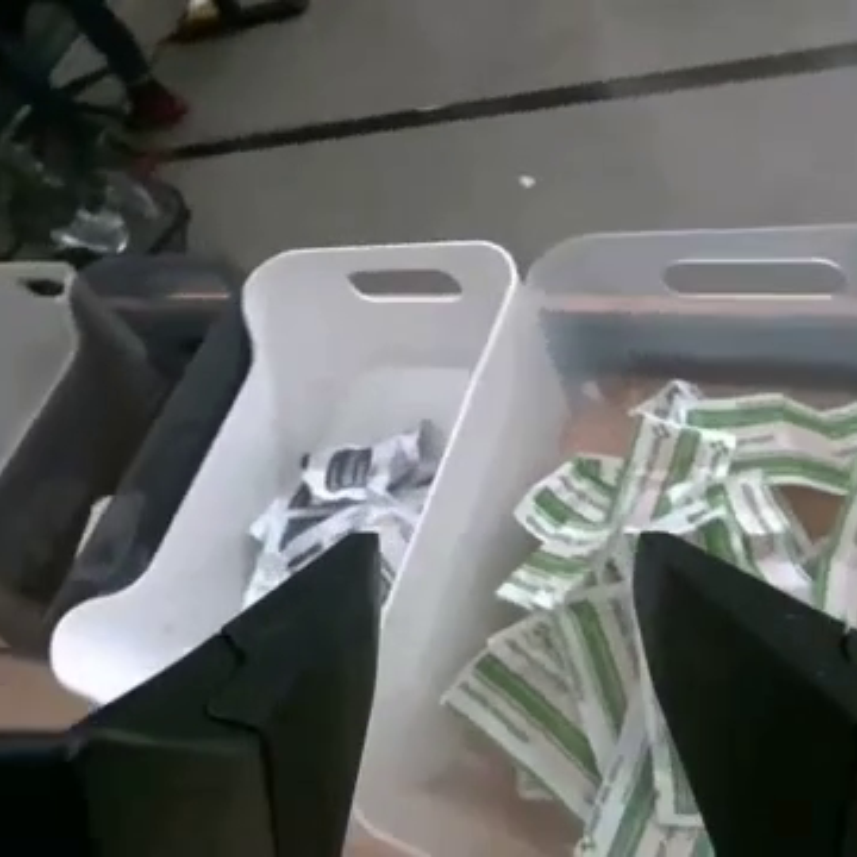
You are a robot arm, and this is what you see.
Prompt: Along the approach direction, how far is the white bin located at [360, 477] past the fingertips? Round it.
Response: roughly 21 centimetres

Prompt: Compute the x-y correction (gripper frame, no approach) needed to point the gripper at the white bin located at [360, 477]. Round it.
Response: 5 centimetres to the left, then 8 centimetres down

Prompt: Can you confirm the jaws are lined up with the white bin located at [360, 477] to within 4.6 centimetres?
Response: no

